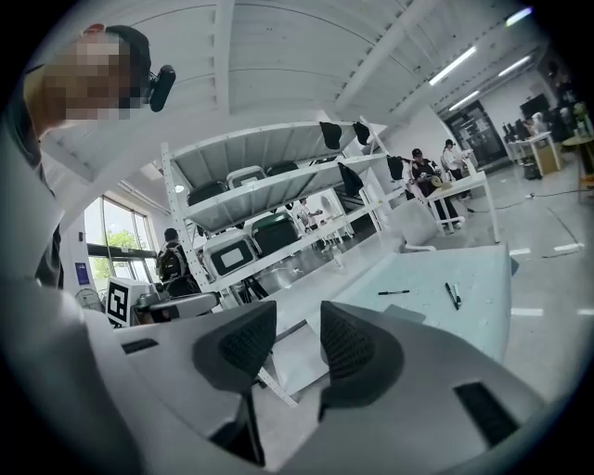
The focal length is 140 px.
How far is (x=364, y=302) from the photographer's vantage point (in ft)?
1.877

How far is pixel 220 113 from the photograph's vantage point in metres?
1.240

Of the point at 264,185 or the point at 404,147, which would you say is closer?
the point at 264,185

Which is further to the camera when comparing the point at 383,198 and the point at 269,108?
the point at 269,108

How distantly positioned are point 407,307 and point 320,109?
266.2cm

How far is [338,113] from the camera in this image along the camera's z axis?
2.116 metres

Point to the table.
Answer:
(469, 274)

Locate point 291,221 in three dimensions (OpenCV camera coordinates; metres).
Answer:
(-0.038, -0.092, 0.957)

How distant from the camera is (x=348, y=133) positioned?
1.340 meters

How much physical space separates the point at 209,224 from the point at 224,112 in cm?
142.6

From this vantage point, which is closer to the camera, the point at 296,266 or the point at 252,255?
the point at 252,255

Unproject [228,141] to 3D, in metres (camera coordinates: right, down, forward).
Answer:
(-0.470, -0.639, 0.799)

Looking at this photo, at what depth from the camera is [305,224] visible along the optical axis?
14.805 feet

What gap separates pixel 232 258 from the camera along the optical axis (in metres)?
0.807

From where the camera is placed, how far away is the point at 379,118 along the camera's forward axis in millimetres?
2552

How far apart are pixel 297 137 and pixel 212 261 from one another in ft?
4.082

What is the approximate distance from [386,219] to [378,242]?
597mm

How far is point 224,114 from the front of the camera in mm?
1270
